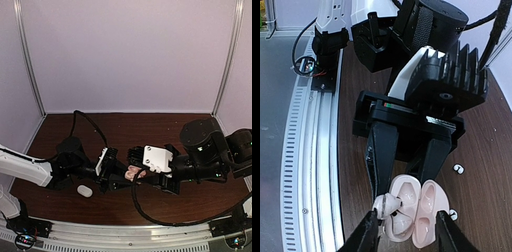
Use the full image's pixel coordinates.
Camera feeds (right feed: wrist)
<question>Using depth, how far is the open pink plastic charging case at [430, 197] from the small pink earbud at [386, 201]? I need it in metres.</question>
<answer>Roughly 0.030 metres in a straight line.</answer>
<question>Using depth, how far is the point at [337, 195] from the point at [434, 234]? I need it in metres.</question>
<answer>Roughly 0.293 metres in a straight line.</answer>
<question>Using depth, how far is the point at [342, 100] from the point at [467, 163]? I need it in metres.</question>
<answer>Roughly 0.387 metres in a straight line.</answer>
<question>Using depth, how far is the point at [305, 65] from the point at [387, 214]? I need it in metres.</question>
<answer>Roughly 0.516 metres in a straight line.</answer>
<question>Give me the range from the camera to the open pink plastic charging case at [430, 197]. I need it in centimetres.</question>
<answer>Close to 11.1 centimetres.</answer>
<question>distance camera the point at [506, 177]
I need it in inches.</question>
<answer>Somewhere near 18.5 inches.</answer>
